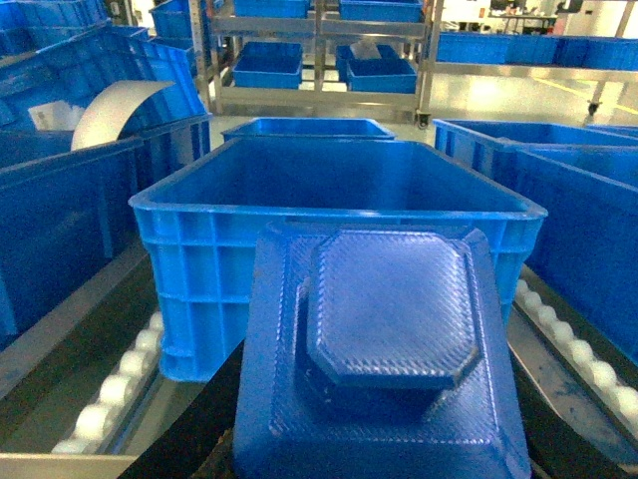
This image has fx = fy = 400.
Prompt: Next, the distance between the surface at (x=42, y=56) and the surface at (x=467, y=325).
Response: 81.4 centimeters

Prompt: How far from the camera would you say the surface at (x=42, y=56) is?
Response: 63.9 centimeters

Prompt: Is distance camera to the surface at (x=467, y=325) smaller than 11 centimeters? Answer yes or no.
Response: yes

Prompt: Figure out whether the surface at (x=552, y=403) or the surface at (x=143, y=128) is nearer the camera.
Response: the surface at (x=552, y=403)

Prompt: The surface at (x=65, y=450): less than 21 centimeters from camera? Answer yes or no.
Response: no

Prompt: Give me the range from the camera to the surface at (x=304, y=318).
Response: 6.1 centimeters

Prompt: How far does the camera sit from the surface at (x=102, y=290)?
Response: 45.4 centimeters

